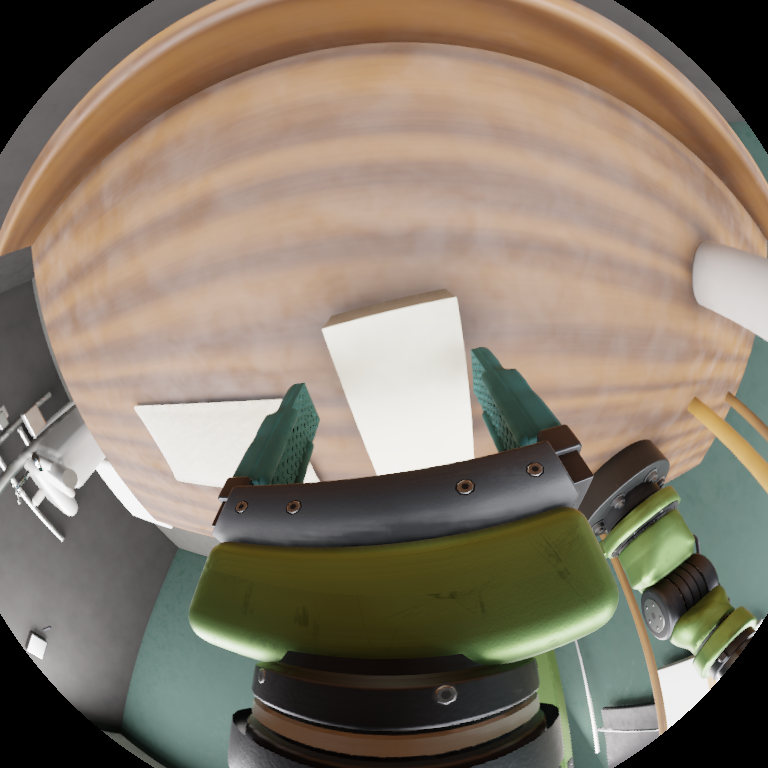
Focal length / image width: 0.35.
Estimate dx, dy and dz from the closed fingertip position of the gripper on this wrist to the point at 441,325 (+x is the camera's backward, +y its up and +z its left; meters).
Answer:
(0.003, 0.035, -0.030)

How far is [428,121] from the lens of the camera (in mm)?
111

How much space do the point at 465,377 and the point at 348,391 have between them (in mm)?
76

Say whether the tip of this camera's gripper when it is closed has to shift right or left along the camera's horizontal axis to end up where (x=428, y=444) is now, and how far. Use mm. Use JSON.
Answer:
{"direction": "right", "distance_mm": 29}

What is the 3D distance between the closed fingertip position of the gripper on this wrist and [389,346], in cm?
2.4

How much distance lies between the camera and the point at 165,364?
195mm

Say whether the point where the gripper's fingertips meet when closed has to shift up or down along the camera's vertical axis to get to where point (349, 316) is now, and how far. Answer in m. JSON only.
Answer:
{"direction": "up", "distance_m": 0.043}

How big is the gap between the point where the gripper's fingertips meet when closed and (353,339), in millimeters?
35

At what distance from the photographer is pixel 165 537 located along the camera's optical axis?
2132mm

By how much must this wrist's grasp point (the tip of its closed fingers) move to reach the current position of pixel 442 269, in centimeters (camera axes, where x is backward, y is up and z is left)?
(-0.9, 7.6, -3.5)

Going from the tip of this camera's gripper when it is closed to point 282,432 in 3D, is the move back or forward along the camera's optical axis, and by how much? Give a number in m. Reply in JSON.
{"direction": "back", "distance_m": 0.041}

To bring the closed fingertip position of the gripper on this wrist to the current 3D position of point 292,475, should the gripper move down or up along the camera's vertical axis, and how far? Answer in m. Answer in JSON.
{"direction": "down", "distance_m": 0.040}

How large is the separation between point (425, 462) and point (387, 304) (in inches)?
4.82

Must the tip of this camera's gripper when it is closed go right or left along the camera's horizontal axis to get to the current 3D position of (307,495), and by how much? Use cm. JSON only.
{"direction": "left", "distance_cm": 2.4}

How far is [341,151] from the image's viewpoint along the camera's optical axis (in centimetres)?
12.3

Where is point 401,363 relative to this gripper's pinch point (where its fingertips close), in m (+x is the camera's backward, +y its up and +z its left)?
(-0.009, 0.014, -0.007)

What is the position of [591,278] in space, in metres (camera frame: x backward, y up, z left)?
(-0.157, 0.083, -0.164)

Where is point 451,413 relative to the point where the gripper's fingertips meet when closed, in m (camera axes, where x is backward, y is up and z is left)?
(-0.028, -0.019, -0.043)

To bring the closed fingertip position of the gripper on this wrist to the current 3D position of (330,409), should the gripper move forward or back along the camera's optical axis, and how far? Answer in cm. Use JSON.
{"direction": "forward", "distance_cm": 6.3}

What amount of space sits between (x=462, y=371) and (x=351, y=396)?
0.240ft
